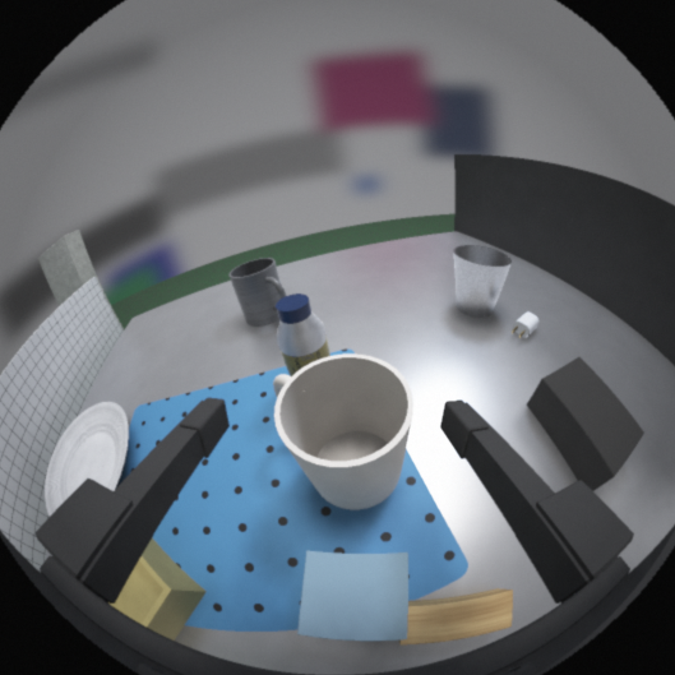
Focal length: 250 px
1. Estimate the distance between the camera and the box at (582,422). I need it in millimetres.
127
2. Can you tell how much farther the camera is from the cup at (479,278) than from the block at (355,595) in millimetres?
209
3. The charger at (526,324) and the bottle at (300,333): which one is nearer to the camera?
bottle
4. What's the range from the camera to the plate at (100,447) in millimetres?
203
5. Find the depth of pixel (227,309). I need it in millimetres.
454
